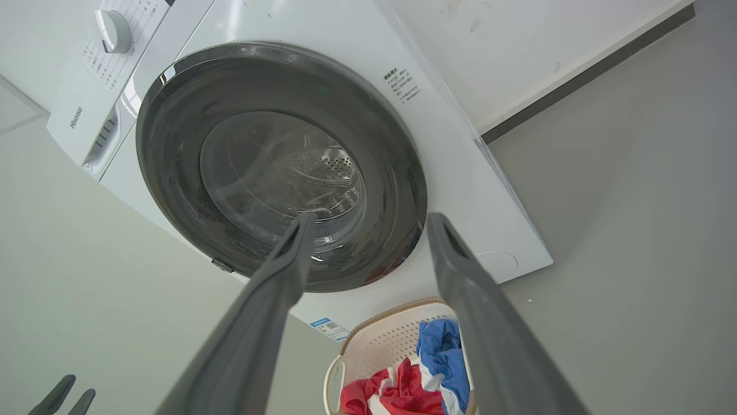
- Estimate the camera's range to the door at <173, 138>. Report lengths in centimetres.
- About 44.8 centimetres.
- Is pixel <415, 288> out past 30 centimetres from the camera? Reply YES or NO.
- YES.
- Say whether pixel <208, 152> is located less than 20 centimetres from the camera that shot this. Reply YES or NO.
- NO.
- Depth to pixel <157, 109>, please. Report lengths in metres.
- About 0.404 metres.
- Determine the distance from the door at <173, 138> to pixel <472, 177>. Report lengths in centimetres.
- About 48.3 centimetres.
